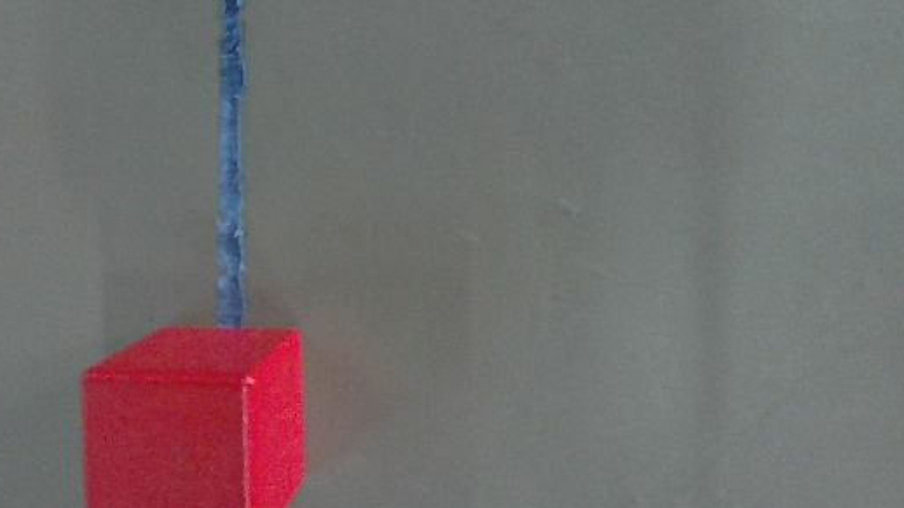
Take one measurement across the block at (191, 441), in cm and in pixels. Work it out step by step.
Physical span ~ 6.6 cm
Endpoints: (84, 441), (302, 441)
Span in the image = 302 - 84 = 218 px
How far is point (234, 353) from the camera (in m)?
0.236
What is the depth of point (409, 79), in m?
0.256
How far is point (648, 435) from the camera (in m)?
0.247
